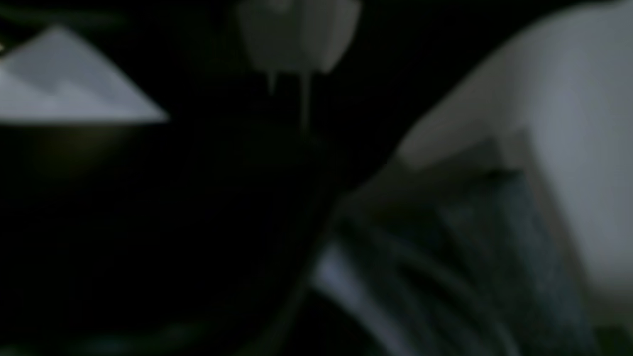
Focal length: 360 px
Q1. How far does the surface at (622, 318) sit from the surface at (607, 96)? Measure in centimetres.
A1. 8.3

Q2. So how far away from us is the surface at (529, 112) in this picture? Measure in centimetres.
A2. 14.3

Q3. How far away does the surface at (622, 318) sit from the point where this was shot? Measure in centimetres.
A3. 15.0

